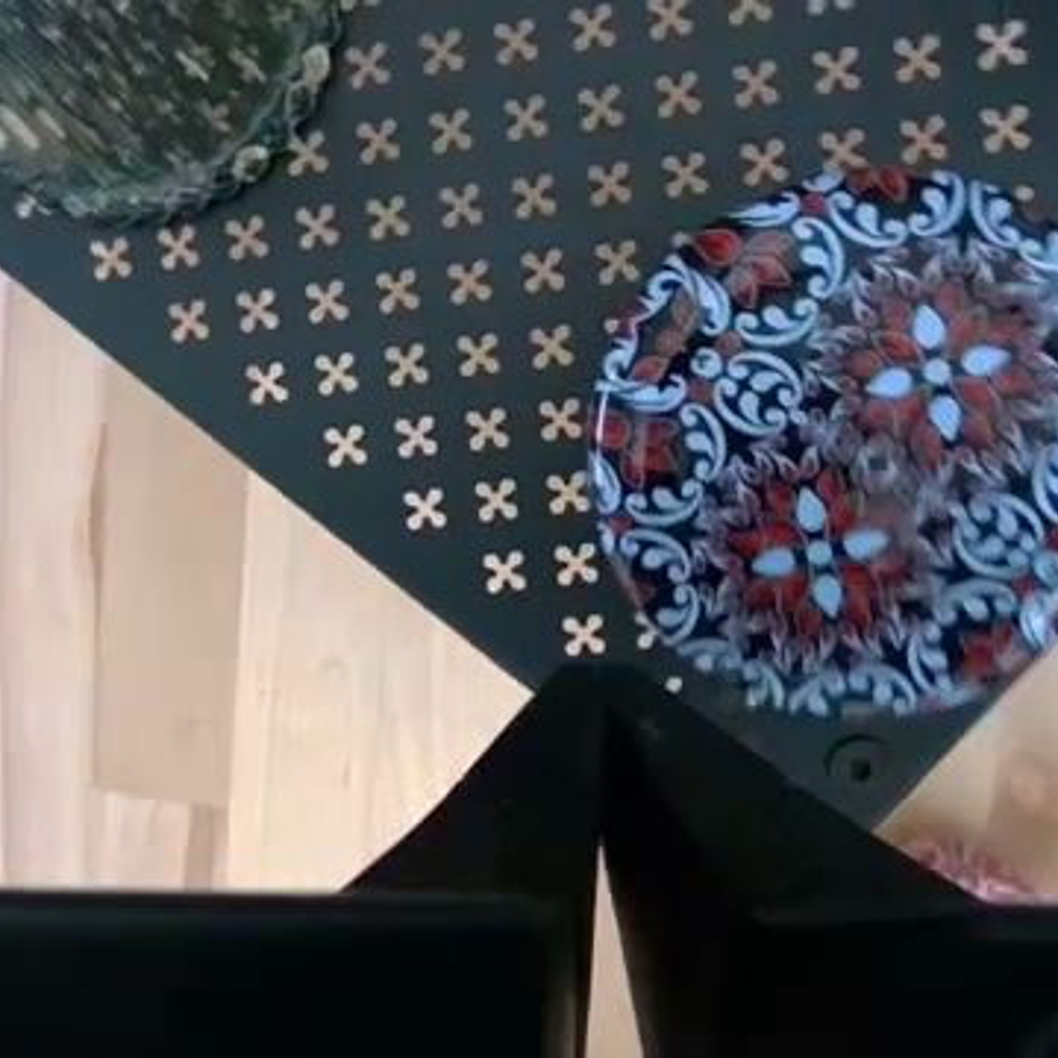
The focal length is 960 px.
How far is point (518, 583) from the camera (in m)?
0.151
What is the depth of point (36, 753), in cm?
31.7
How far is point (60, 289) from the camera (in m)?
0.152
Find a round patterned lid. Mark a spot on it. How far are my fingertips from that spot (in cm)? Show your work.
Where the fingertips would meet: at (590, 705), depth ≈ 11.0 cm
Round patterned lid: at (877, 436), depth ≈ 10.3 cm
Forward = object depth - fingertip depth = 10.3 - 11.0 = -0.7 cm
Right of the fingertips ≈ 3.1 cm
Down from the fingertips ≈ -3.0 cm
Straight-line distance = √(forward² + right² + down²) = √((-0.7)² + 3.1² + (-3.0)²) = 4.4 cm
